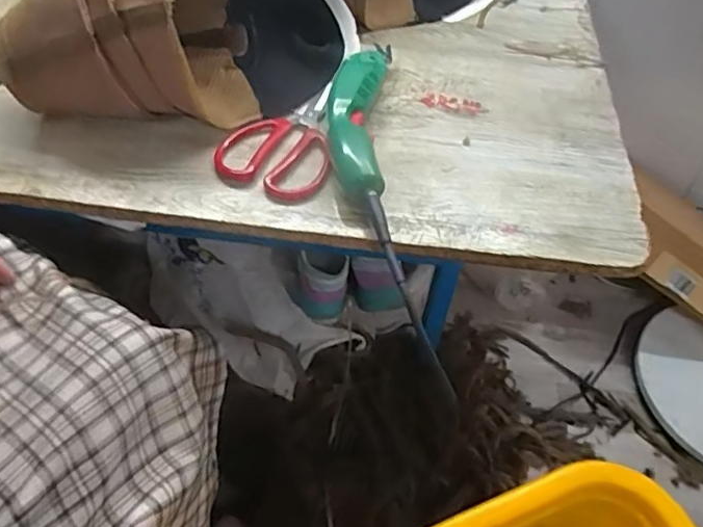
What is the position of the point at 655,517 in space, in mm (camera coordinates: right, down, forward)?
(271, 225, 541)

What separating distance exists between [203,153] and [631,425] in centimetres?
83.2

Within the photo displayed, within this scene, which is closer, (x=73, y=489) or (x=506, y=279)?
(x=73, y=489)

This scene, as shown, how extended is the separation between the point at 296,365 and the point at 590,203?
524 millimetres

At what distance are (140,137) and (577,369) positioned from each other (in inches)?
32.98

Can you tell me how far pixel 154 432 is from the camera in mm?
499

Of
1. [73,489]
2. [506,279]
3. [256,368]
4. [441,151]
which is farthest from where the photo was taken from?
[506,279]

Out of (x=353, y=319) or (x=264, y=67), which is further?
(x=353, y=319)

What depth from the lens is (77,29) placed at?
0.547 m

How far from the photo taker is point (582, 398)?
1.043 meters

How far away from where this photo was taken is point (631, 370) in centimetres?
109.5

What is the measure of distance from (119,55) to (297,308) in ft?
1.653

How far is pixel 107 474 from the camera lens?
1.472 feet

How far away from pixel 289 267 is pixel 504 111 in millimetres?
494

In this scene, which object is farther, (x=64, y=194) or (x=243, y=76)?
(x=243, y=76)

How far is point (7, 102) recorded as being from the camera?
2.088 feet

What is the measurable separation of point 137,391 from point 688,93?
1287mm

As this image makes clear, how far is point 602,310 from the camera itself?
1.165 m

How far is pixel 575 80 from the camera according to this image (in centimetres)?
71.9

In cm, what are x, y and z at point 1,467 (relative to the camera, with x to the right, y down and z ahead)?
(-23.4, 13.6, 42.2)

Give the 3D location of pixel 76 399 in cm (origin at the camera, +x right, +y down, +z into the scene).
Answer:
(-19.7, 9.8, 45.1)

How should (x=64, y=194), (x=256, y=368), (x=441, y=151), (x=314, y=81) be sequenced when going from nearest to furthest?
(x=64, y=194), (x=441, y=151), (x=314, y=81), (x=256, y=368)

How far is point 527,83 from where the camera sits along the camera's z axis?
71.3 centimetres
